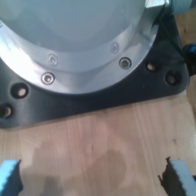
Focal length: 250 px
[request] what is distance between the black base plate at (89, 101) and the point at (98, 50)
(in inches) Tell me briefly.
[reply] Looks like 2.5 inches.
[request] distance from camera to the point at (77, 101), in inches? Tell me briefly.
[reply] 6.5 inches or so.
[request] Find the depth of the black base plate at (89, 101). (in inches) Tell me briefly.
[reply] The depth is 6.5 inches.
